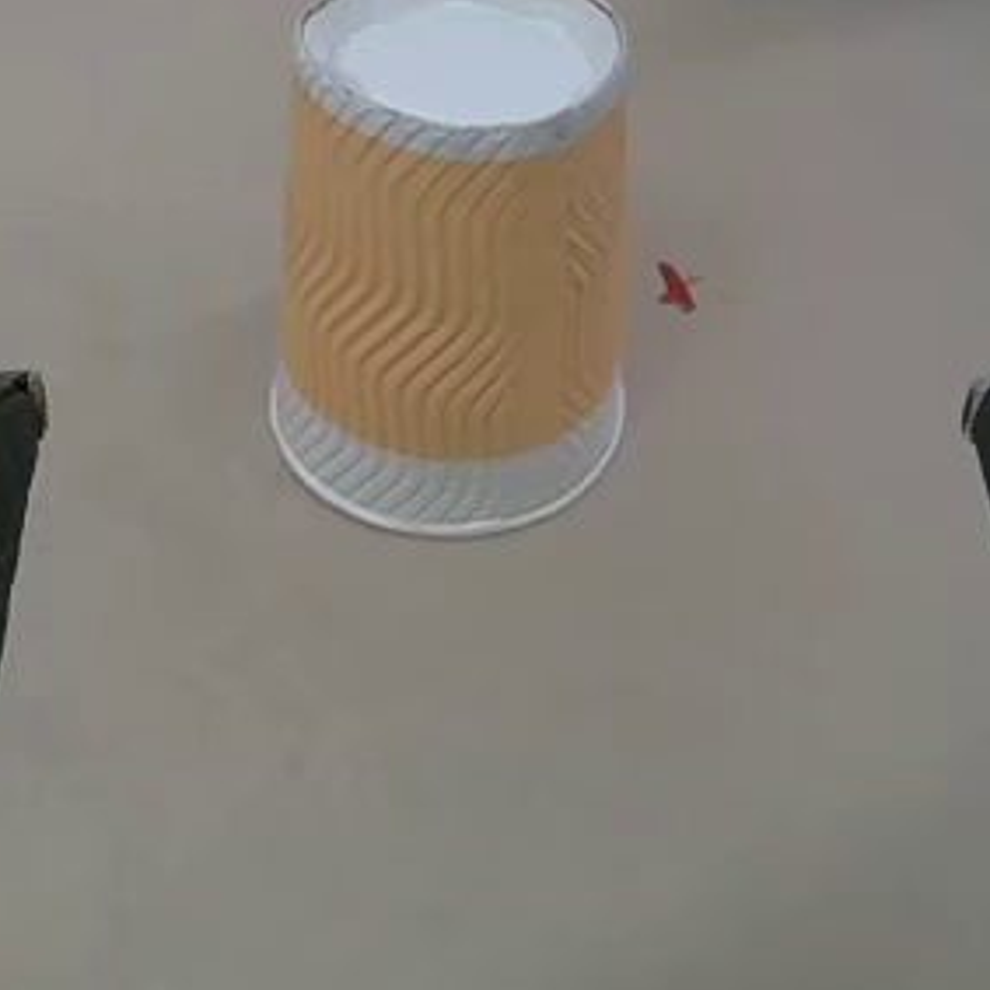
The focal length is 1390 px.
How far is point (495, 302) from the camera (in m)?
0.219
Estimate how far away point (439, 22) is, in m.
0.224
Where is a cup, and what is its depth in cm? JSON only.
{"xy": [453, 306], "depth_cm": 21.8}
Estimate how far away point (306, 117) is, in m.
0.220
